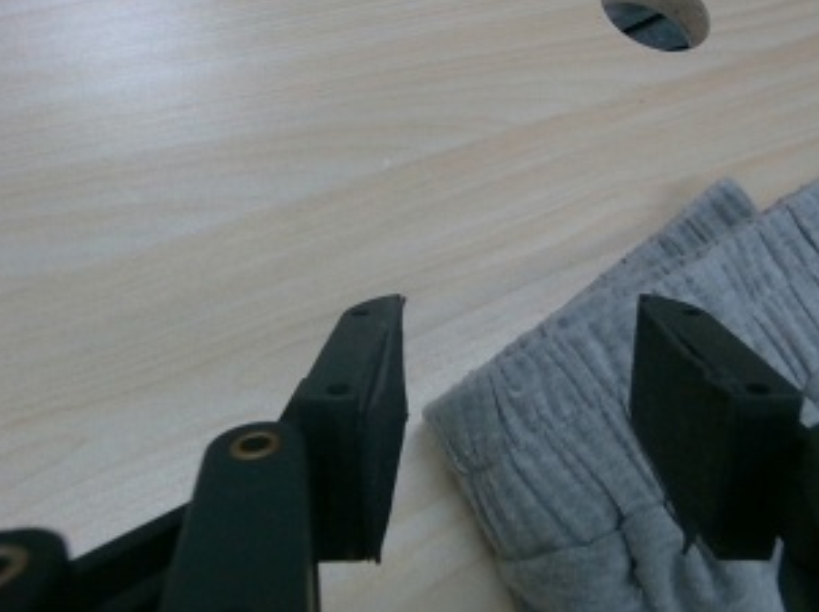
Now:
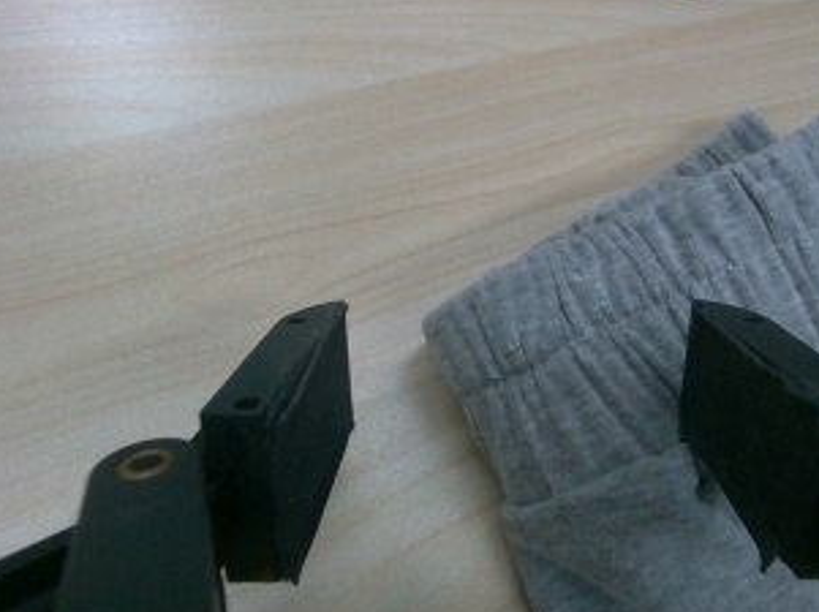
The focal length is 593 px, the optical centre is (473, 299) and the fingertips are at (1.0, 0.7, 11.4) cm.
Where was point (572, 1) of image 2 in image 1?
[568, 66]
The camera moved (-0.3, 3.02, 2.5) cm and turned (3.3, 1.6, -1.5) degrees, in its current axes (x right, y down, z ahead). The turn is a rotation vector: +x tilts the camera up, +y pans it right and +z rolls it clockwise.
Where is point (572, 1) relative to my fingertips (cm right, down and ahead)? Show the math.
Match in image 1: (568, 66)
Lens distortion: small
Without the rotation = (568, 66) rotated by (-3.3, -1.6, 1.5) degrees = (555, 108)
Parallax in y = 108 - 1 = 107 px
Pixels from centre = 108 - 299 = -191 px
Depth = (focal length × move down - pixels from centre × move ahead) / parallax = (593 × 3.02 - (-191) × 2.5) / 107 = (1790.86 - (-477.5)) / 107 = 2268.36 / 107 = 21.2 cm
Right of the camera ≈ 3.6 cm
Down from the camera ≈ -10.8 cm
Offset = (right, down, depth) - fingertips = (3.6, -10.8, 21.2) - (1.0, 0.7, 11.4) = (2.6, -11.5, 9.8) cm
Between the fingers? no
